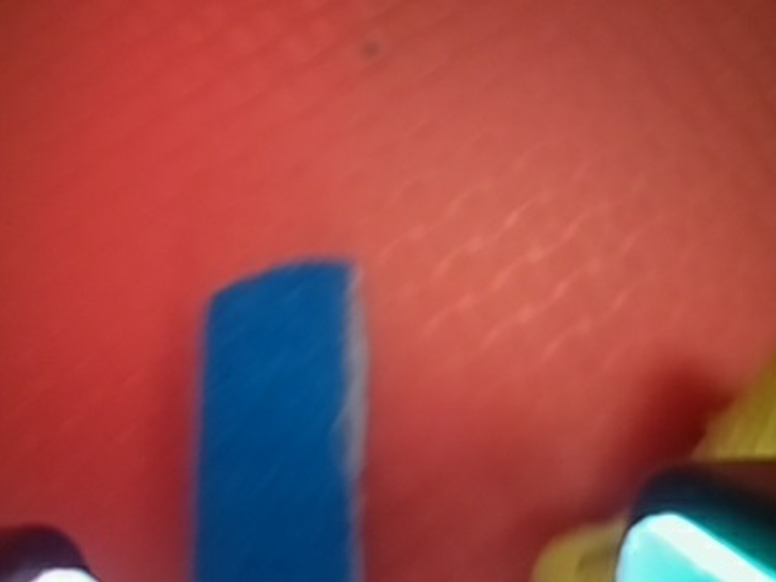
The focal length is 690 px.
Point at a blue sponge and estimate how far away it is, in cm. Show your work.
Pixel: (277, 472)
Opposite edges: (194, 471), (359, 477)
Size in pixels = √((359 - 194)² + (477 - 471)²) = 165 px
Real size ≈ 2.7 cm
Distance from the camera = focal length × real size / size in pixels = 690 × 2.7 / 165 = 11.3 cm
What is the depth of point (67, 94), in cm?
13.7
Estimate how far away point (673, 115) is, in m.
0.133
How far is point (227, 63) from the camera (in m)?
0.136
